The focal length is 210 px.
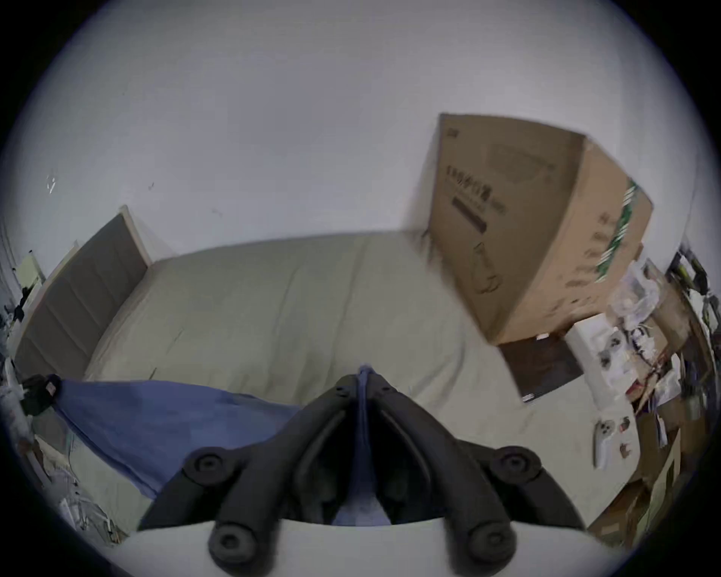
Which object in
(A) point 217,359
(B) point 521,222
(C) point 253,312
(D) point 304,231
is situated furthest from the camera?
(D) point 304,231

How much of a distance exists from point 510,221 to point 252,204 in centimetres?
89.1

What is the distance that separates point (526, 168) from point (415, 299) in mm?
433

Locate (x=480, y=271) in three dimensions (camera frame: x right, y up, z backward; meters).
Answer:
(0.324, 0.045, -0.519)

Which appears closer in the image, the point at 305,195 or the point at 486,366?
the point at 486,366

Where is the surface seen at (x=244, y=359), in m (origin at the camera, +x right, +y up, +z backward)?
(-0.278, -0.171, -0.452)

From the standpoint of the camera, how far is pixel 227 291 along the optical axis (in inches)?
24.65

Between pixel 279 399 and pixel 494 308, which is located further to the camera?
pixel 494 308

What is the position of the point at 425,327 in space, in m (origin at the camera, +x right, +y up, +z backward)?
(0.164, -0.098, -0.518)

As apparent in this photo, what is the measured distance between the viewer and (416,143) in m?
0.66

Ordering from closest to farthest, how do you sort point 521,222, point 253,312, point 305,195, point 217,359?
point 521,222, point 217,359, point 253,312, point 305,195

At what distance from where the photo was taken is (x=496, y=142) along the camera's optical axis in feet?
1.19

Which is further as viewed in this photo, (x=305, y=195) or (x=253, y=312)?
(x=305, y=195)

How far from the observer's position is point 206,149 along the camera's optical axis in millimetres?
580

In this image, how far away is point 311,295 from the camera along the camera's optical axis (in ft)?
2.00

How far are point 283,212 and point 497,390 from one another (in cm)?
93.3

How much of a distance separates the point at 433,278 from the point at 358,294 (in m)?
0.25

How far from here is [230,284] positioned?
65.2 centimetres

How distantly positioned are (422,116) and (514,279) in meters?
0.63

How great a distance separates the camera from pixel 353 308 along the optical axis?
1.864ft

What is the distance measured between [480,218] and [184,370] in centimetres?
88.3

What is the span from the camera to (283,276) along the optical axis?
0.68 meters

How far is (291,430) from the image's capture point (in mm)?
62
